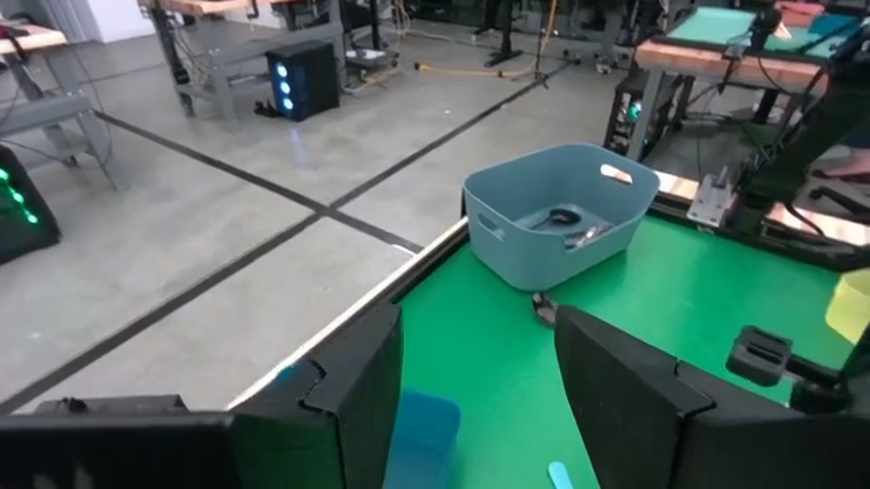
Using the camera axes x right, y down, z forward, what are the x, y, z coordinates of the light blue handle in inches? (4.4, 8.2, 16.3)
